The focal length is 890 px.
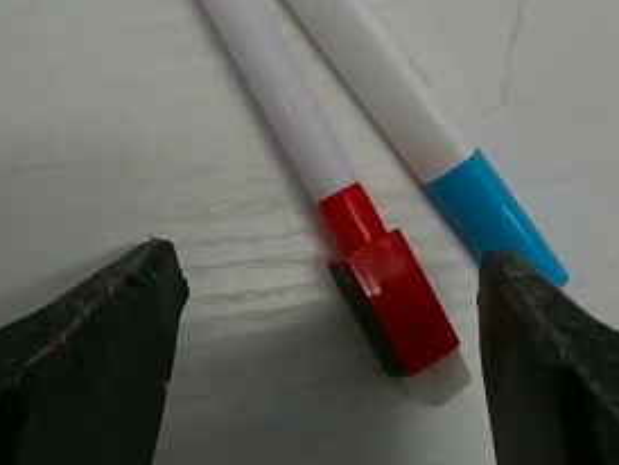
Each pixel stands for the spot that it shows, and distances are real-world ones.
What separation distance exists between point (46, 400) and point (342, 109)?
0.089m

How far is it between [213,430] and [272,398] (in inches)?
0.45

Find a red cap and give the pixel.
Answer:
(391,301)

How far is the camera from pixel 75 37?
155mm

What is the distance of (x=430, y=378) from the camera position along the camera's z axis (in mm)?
166

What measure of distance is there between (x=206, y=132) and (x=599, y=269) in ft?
0.271

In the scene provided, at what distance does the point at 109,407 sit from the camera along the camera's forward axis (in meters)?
0.116

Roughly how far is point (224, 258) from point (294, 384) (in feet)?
0.084

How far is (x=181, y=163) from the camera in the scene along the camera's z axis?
15.8cm

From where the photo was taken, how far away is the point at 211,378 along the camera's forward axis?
0.512ft

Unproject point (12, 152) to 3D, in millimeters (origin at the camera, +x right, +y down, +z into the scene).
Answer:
(-50, -14, 151)

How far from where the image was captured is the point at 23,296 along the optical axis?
0.150m

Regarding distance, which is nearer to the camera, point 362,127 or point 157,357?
point 157,357

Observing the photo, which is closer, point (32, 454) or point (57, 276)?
point (32, 454)

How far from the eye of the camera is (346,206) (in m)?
0.156

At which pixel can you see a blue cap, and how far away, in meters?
(498, 213), 0.163 meters

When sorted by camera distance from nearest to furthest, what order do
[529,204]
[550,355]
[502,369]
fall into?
[550,355]
[502,369]
[529,204]

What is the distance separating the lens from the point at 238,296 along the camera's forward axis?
0.520 ft

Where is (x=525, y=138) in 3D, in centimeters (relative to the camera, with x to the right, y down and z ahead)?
(4.3, -1.9, 17.5)
